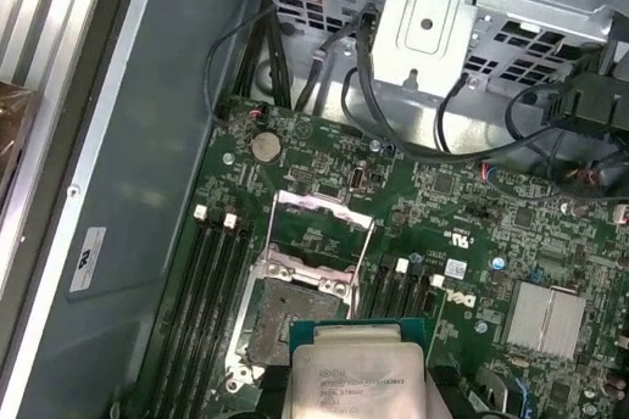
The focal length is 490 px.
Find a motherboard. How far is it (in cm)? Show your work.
Location: (312, 223)
Opposite edges: (174, 254), (612, 376)
Apparent size = sqrt((612 - 174)^2 + (376 - 254)^2) = 455 px
Actual size ≈ 30.3 cm
Depth = focal length * actual size / apparent size = 490 * 30.3 / 455 = 32.6 cm
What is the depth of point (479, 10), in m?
0.259
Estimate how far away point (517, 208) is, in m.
0.326
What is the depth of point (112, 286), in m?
0.253
